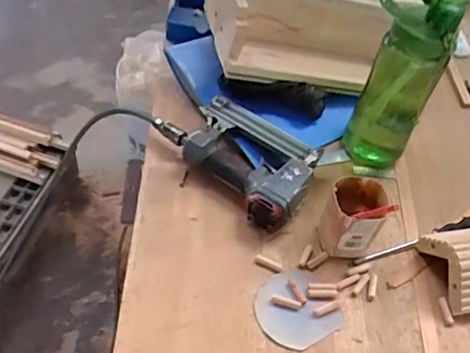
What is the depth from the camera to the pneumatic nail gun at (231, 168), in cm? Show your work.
Opposite edges: (154, 120), (300, 203)
Actual size across the view ≈ 27.1 cm
Size in pixels = √((300 − 154)² + (203 − 120)²) = 168 px
Focal length ≈ 510 px
Depth = focal length × actual size / size in pixels = 510 × 27.1 / 168 = 82.3 cm
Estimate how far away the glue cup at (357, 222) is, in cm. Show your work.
Opposite edges: (378, 180), (325, 252)
Actual size across the view ≈ 13.1 cm
Size in pixels = √((378 − 325)² + (252 − 180)²) = 89 px
Depth = focal length × actual size / size in pixels = 510 × 13.1 / 89 = 75.1 cm
